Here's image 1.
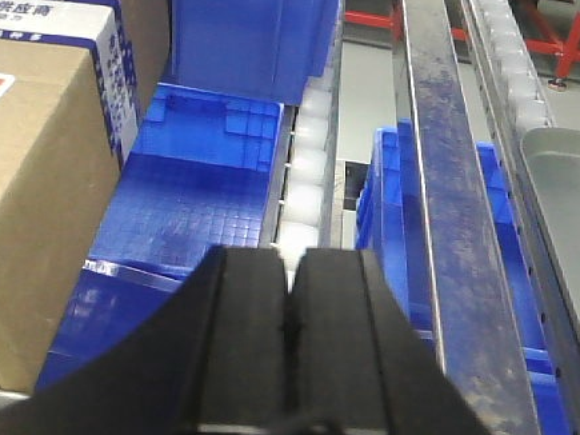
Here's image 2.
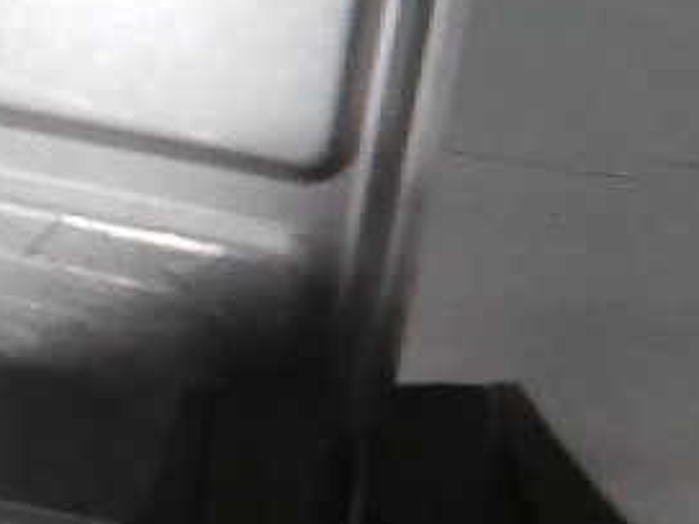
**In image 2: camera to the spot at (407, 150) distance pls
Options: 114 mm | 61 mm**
114 mm

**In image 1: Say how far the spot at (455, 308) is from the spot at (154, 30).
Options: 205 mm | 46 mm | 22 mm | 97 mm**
205 mm

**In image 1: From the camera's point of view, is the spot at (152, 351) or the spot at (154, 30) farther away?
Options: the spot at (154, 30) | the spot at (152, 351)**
the spot at (154, 30)

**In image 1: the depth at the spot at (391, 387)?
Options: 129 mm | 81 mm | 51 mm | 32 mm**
81 mm

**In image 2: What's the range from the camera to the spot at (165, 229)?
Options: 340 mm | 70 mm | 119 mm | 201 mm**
119 mm

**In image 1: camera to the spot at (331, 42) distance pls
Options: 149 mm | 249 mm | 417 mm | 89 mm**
417 mm

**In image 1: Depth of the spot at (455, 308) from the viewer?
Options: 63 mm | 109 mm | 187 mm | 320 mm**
320 mm

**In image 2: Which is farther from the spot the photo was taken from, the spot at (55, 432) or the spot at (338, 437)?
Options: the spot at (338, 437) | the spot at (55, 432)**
the spot at (55, 432)

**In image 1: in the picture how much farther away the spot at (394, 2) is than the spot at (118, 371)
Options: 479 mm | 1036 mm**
479 mm

